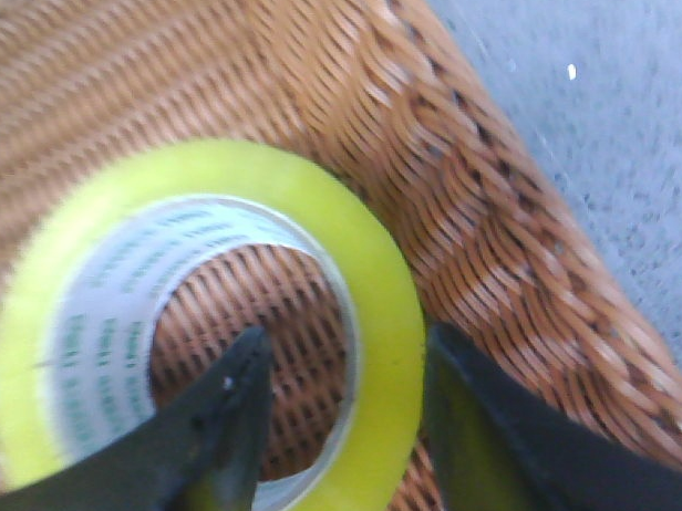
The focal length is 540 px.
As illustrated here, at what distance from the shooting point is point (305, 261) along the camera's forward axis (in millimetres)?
198

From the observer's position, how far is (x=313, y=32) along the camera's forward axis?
0.625 ft

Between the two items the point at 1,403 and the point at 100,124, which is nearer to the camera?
the point at 1,403

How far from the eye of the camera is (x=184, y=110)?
0.211 metres

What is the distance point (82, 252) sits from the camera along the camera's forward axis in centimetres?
14.3

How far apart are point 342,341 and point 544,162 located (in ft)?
0.331

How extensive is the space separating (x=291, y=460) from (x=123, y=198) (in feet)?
0.335

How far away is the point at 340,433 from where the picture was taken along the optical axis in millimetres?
131

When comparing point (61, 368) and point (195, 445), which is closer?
point (195, 445)

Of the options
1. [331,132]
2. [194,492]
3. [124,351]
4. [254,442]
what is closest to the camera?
[194,492]

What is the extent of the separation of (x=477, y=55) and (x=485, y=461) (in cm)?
17.9

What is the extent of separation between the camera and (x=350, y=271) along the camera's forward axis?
135 millimetres

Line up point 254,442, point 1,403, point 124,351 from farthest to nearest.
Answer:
point 124,351 > point 1,403 > point 254,442

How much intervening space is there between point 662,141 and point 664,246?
0.131 feet

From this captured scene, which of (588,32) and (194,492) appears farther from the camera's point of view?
(588,32)

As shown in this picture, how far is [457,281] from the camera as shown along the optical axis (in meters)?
0.171

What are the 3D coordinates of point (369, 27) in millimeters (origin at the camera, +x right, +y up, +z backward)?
(9, 70, -165)

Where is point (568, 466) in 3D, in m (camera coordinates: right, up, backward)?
(0.026, -0.024, -0.063)

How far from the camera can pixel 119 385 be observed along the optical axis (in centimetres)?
16.5

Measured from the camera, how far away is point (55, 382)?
0.141m

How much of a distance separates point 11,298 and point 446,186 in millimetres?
122

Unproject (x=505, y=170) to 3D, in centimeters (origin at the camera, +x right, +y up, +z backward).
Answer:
(4.3, 2.2, -14.1)

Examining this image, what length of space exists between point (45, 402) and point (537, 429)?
0.119m
